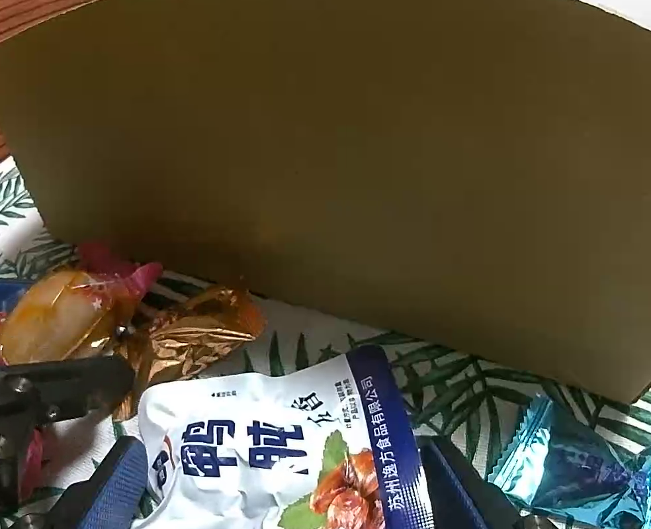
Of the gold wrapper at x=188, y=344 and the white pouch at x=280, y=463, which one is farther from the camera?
the gold wrapper

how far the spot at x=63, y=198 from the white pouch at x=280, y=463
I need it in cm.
16 centimetres

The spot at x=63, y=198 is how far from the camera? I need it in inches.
7 inches

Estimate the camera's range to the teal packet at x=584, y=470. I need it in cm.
10 centimetres

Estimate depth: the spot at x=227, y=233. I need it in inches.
6 inches

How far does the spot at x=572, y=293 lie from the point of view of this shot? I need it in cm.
11 centimetres

